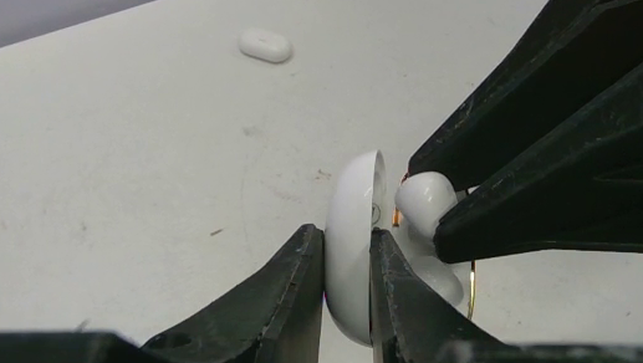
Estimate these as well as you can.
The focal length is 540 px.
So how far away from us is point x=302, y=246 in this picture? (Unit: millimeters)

124 mm from the camera.

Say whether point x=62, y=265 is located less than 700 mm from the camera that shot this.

yes

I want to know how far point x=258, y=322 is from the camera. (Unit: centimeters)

It's about 8.3 cm away.

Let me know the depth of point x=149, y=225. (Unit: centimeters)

I'd estimate 53.7 cm.

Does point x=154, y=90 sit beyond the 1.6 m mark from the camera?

no

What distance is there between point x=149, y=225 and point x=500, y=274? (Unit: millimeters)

Best guess: 348 mm.

